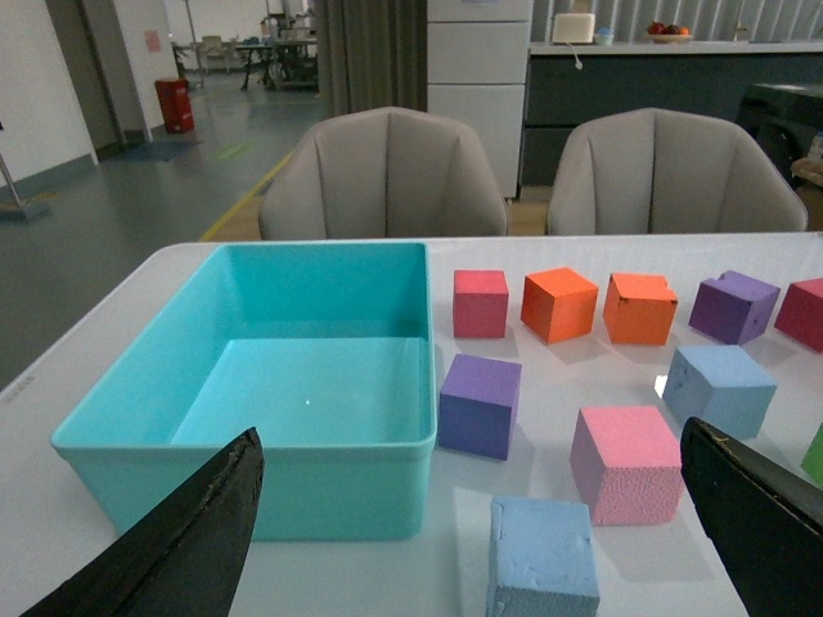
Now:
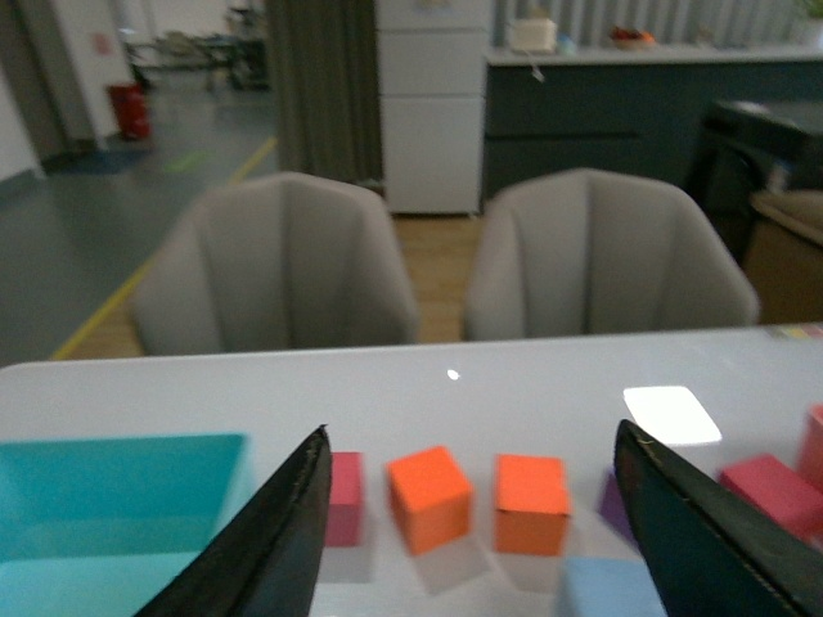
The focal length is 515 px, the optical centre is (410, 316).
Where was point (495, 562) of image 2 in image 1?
[613, 349]
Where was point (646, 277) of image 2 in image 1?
[706, 197]
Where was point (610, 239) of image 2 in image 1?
[673, 166]
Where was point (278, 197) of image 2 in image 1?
[384, 126]
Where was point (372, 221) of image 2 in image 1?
[468, 145]
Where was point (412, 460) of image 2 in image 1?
[546, 272]
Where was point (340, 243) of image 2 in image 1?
[438, 164]
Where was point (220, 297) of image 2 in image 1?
[329, 213]
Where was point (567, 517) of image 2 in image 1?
[676, 304]
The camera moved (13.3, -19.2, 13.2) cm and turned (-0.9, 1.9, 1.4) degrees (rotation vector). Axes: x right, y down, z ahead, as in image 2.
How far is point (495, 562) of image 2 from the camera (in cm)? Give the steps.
Same point in image 1: (613, 349)
Lens distortion: small
Corrected for the turn = (613, 349) rotated by (0.9, -1.9, -1.4) degrees = (594, 336)
Shift in y = 336 - 562 = -226 px
Pixels from centre = 336 - 316 = 20 px
Depth = (focal length * move down - pixels from centre * move ahead) / shift = (515 * (-19.2) - 20 * 13.2) / (-226) = (-9888 - 264) / (-226) = -10152 / (-226) = 44.9 cm
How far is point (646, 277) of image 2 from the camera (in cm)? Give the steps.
Same point in image 1: (706, 197)
Lens distortion: small
Corrected for the turn = (706, 197) rotated by (0.9, -1.9, -1.4) degrees = (682, 184)
Shift in y = 184 - 277 = -93 px
Pixels from centre = 184 - 316 = -132 px
Depth = (focal length * move down - pixels from centre * move ahead) / shift = (515 * (-19.2) - (-132) * 13.2) / (-93) = (-9888 - (-1742.4)) / (-93) = -8145.6 / (-93) = 87.6 cm
